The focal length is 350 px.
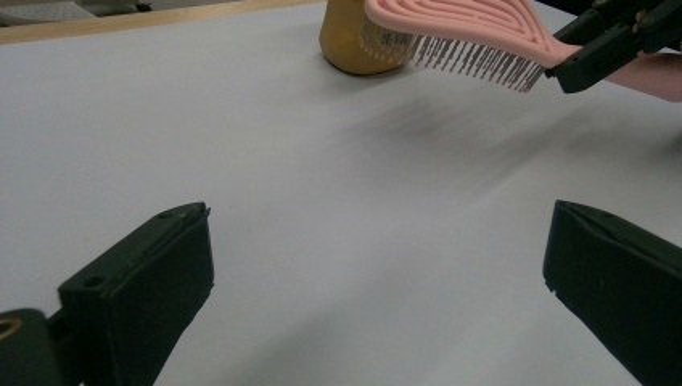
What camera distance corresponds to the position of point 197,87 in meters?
0.260

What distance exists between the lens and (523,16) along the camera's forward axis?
0.209 metres

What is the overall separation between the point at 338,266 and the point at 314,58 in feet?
0.731

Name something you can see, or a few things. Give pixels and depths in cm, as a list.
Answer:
- hairbrush [465, 37]: 18.5 cm

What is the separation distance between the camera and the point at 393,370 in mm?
132

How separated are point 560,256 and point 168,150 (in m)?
0.202

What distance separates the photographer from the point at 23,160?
0.187 meters

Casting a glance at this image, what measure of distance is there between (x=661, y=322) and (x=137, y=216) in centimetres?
19.0

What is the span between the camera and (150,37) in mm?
311

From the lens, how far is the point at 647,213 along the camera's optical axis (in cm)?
21.6

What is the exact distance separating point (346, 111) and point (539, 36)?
0.427 feet

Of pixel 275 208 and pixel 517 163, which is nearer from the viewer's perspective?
pixel 275 208

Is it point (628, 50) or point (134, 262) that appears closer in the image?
point (134, 262)

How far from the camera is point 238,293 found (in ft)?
0.482

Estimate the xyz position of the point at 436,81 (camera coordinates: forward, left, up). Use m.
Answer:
(0.314, -0.087, 0.100)

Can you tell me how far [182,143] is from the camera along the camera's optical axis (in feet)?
0.695

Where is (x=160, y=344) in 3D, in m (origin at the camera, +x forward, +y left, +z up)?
(0.069, 0.036, -0.030)
